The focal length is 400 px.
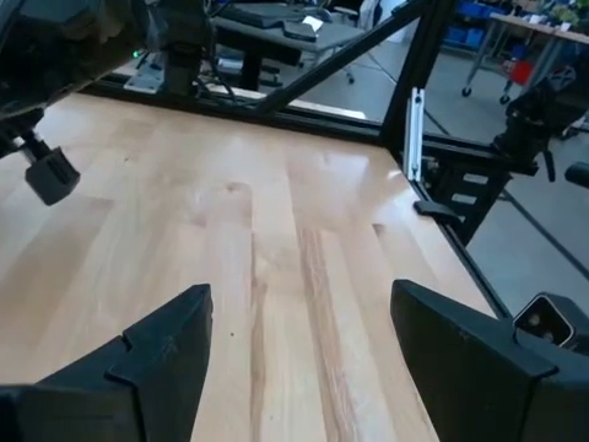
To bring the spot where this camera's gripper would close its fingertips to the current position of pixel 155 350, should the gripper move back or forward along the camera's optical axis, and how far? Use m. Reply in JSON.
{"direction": "back", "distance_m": 0.044}

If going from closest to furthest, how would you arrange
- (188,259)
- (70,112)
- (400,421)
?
(400,421)
(188,259)
(70,112)

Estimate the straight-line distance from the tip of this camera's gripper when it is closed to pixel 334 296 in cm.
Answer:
24.2

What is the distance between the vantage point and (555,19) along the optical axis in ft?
12.386

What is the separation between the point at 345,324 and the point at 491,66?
205.60 inches

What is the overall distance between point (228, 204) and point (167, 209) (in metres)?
0.067

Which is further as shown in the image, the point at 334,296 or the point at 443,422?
the point at 334,296

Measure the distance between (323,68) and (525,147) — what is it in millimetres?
375

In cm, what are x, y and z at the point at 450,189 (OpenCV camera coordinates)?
(27.4, -5.5, 72.3)

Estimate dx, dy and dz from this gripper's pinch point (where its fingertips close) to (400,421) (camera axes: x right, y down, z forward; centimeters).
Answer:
(6.7, 11.0, 15.1)

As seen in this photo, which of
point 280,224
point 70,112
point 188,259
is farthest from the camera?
point 70,112

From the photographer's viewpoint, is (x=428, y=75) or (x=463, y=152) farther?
(x=463, y=152)

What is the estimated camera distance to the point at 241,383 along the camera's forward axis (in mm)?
254

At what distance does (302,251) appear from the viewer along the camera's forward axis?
39.0 centimetres

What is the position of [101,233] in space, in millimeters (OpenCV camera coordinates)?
(-171, 12, 339)

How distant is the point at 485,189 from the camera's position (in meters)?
0.727

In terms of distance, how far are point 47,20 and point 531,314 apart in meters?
0.400

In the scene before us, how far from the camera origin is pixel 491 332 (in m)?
0.076

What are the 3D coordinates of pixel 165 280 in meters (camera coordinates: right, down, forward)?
(-0.105, 0.048, 0.313)

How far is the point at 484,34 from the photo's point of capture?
454.7 centimetres

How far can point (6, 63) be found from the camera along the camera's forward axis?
0.744 ft

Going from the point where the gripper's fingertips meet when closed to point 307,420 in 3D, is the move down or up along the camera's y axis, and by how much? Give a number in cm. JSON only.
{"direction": "down", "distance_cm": 10.3}

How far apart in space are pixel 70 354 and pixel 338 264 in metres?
0.239

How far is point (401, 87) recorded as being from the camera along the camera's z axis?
0.635 m

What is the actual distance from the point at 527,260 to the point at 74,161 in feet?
7.094

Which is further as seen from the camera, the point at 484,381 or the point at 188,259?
the point at 188,259

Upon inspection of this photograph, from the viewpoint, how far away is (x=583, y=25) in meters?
3.579
